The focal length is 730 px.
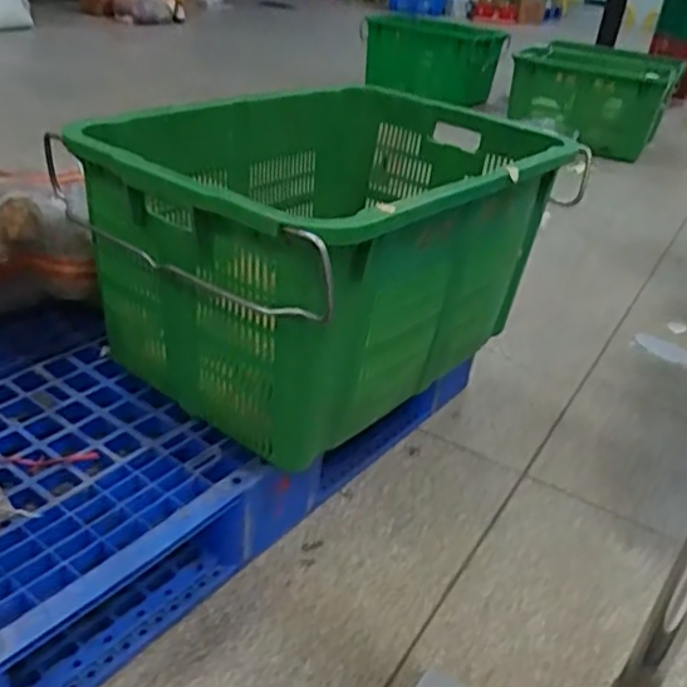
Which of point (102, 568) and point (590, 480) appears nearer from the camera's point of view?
point (102, 568)

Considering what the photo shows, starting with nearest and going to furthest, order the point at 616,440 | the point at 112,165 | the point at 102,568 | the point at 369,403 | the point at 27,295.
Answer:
1. the point at 102,568
2. the point at 112,165
3. the point at 369,403
4. the point at 27,295
5. the point at 616,440

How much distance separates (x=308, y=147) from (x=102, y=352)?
515 millimetres

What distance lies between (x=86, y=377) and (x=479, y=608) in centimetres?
67.7

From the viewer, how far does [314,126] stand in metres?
1.288

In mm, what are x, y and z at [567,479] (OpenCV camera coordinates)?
(379, 230, 1240)

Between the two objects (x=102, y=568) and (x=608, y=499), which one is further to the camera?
(x=608, y=499)

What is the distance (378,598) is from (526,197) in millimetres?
619

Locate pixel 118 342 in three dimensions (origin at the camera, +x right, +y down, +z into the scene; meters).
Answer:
(-0.349, -0.002, 1.124)

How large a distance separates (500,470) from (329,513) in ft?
1.047

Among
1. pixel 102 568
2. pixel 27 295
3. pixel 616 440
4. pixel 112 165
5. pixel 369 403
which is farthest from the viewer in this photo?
pixel 616 440

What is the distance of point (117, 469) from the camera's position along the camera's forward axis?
93.9 centimetres

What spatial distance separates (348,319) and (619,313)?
1.210 m

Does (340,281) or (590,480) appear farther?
(590,480)

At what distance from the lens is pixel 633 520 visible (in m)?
1.158

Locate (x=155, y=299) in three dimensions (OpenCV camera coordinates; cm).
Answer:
(-24.9, -5.8, 95.9)

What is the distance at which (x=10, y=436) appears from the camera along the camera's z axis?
1003 millimetres

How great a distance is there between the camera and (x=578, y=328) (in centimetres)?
177.2

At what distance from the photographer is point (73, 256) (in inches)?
46.32

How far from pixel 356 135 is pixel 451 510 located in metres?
0.689

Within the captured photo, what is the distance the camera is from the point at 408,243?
0.876m

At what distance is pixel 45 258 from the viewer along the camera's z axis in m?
1.177

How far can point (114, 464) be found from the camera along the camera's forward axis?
944mm
